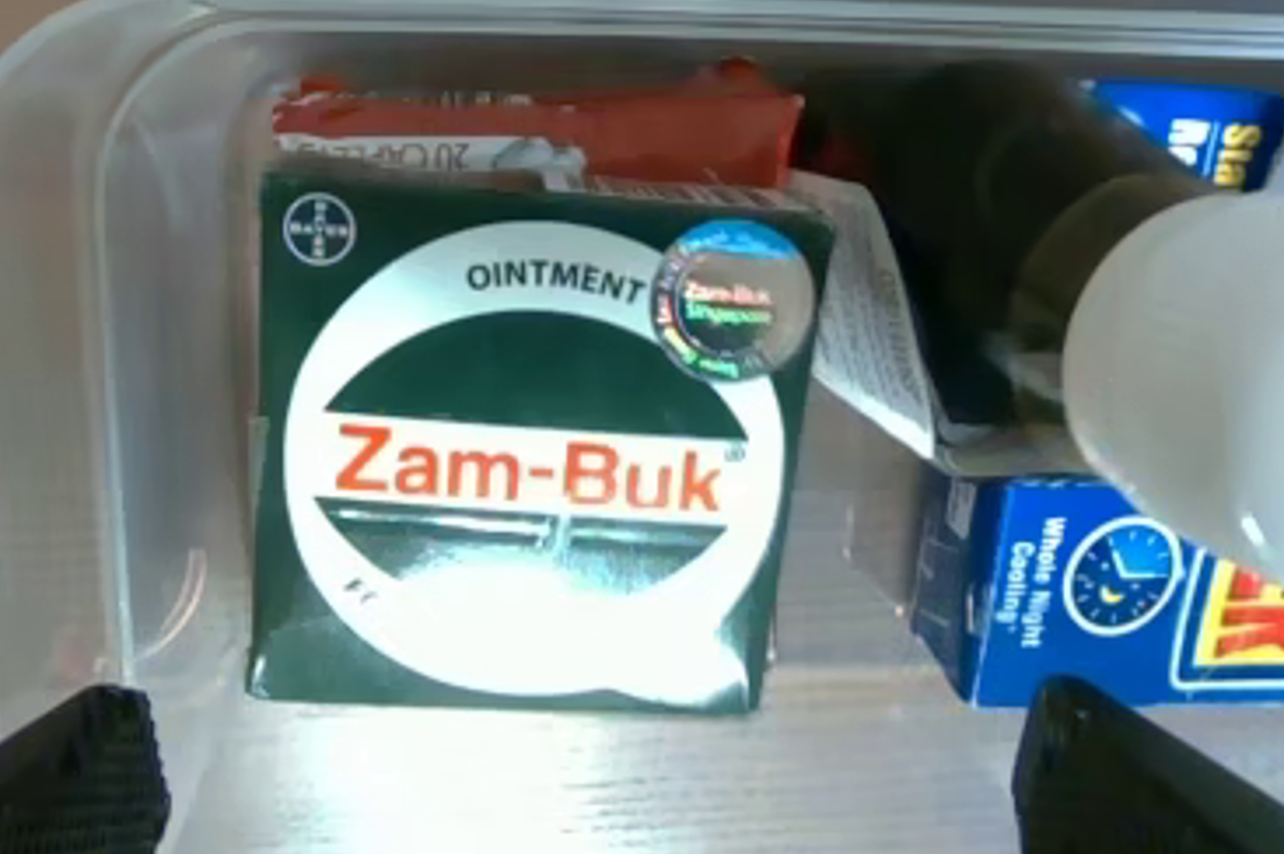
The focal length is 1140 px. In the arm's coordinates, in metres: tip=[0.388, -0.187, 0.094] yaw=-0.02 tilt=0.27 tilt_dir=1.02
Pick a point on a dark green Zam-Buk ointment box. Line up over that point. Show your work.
Dark green Zam-Buk ointment box: pixel (533, 348)
Going straight down, the gripper lands at: (511, 565)
Error right in the image ≈ 0.002 m
Error up in the image ≈ 0.025 m
Image right, in the arm's axes = (cos(yaw), sin(yaw)) = (cos(-0.02), sin(-0.02)) = (1.000, -0.020)
Image up, in the arm's axes = (-sin(yaw), cos(yaw)) = (0.020, 1.000)
Move = error right × image right + error up × image up = 0.002 × (1.000, -0.020) + 0.025 × (0.020, 1.000) = (0.003, 0.025) m
Target = tip + move = (0.388, -0.187) + (0.003, 0.025) = (0.391, -0.162) m
Length of the move = √(0.003² + 0.025²) = 0.025 m
Lined up to begin with (within 0.02 m)? 0.025 ≥ 0.02, so no
